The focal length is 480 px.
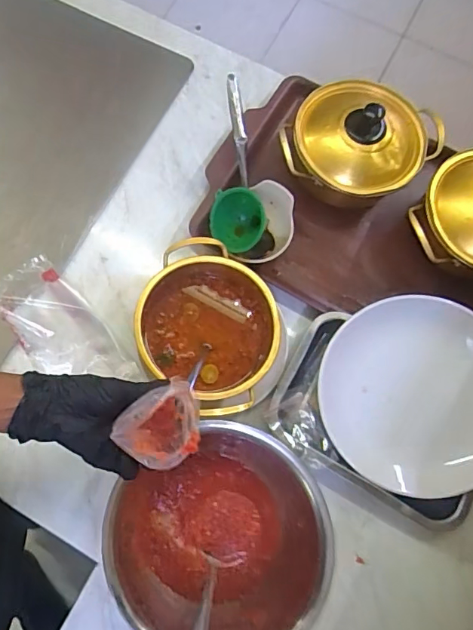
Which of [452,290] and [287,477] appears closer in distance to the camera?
[287,477]

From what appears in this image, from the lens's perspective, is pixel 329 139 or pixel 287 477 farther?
pixel 329 139

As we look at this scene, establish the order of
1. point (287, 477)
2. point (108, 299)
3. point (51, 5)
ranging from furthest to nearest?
point (51, 5), point (108, 299), point (287, 477)

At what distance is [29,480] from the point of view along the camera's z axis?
1.863 ft

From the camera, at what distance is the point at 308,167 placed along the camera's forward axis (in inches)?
25.64

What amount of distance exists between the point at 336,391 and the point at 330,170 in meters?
0.298

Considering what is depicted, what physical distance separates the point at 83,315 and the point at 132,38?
47.7cm

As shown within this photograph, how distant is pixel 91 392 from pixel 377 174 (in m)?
0.462

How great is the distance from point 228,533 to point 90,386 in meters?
0.185

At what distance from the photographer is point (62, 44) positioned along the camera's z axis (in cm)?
73.9

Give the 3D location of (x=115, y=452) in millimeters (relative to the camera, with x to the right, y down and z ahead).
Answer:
(-118, 132, 445)

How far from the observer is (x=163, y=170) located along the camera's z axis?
70.1 cm

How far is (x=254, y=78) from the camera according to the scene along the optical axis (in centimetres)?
76.9

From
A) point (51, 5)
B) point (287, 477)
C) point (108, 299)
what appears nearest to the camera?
point (287, 477)

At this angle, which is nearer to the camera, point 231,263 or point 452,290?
point 231,263

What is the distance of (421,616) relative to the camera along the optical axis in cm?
60.4

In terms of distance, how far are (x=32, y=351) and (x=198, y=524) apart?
31.5 centimetres

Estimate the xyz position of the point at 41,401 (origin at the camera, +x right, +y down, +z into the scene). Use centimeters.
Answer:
(-18.4, 8.2, 42.5)

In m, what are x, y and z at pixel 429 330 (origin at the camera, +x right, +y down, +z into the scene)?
(0.224, 0.018, 0.611)

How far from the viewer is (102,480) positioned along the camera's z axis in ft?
1.919

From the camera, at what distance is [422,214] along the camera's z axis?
66.3cm

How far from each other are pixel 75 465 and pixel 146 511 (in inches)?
4.23

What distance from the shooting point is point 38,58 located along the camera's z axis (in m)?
0.720
